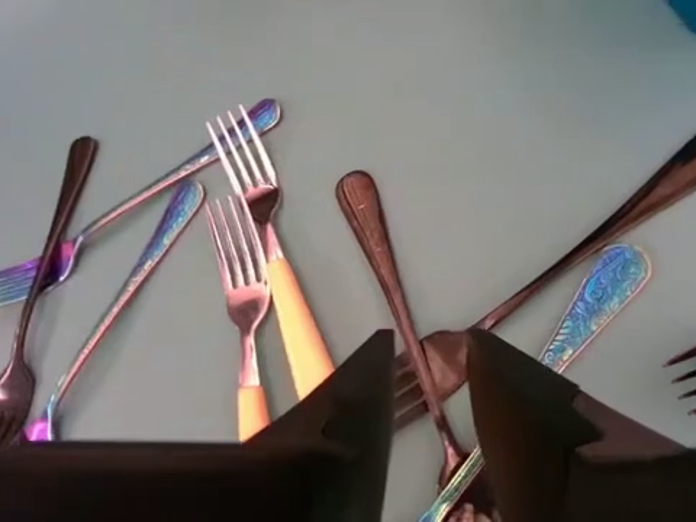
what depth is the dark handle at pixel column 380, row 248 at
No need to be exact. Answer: Approx. 21 centimeters.
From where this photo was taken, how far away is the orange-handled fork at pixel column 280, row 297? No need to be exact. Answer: Approx. 21 centimeters.
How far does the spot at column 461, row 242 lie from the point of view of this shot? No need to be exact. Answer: Approx. 20 centimeters.
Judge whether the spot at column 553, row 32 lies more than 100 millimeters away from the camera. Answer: Yes.
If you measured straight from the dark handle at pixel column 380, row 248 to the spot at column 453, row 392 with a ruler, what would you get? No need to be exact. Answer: Approx. 7 centimeters.
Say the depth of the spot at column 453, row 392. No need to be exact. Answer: Approx. 18 centimeters.
